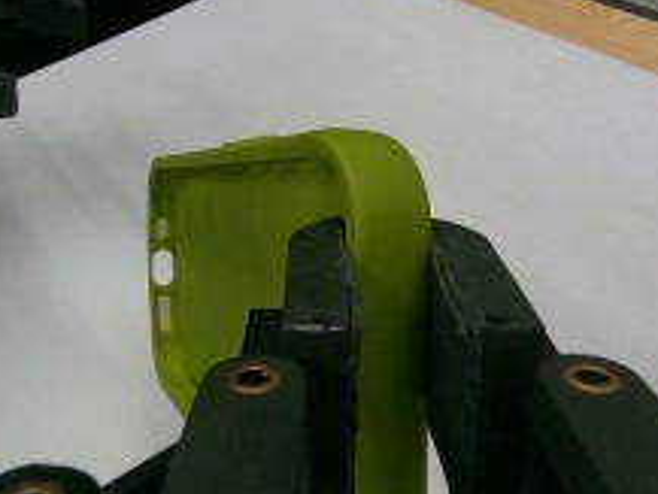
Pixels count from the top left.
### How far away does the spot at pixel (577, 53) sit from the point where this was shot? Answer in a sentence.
In camera coordinates, the spot at pixel (577, 53) has a depth of 0.478 meters.

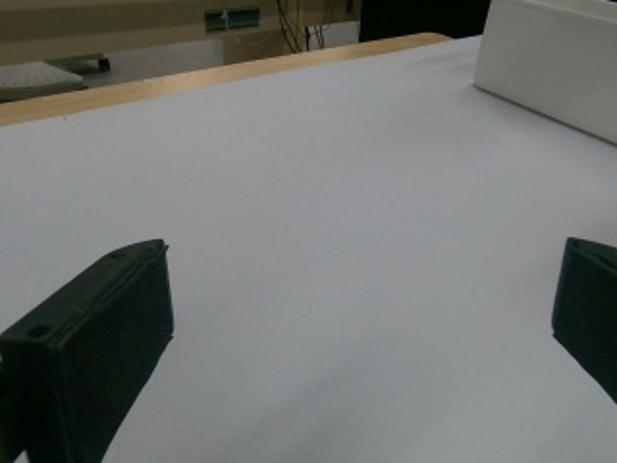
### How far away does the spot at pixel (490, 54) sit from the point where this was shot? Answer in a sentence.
In camera coordinates, the spot at pixel (490, 54) has a depth of 0.427 meters.

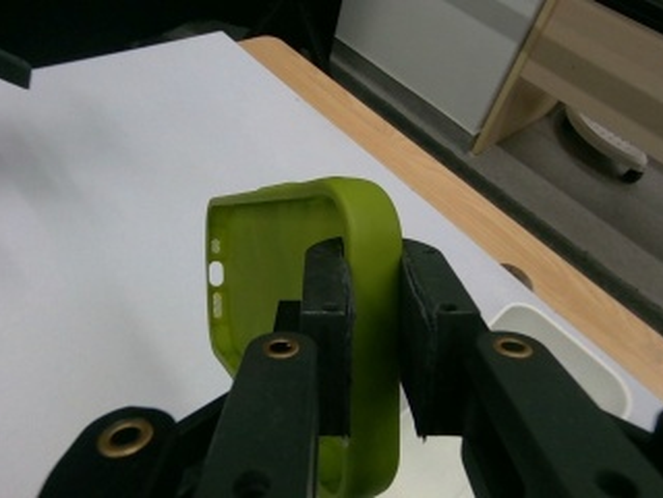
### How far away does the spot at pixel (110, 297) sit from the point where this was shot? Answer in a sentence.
In camera coordinates, the spot at pixel (110, 297) has a depth of 0.372 meters.

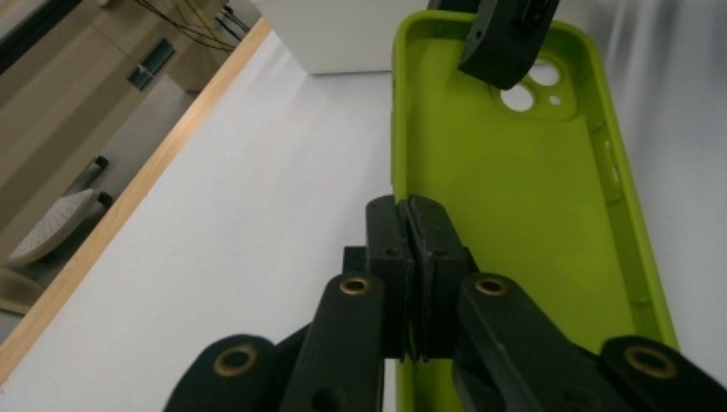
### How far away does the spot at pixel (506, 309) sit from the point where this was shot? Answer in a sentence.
In camera coordinates, the spot at pixel (506, 309) has a depth of 0.063 meters.

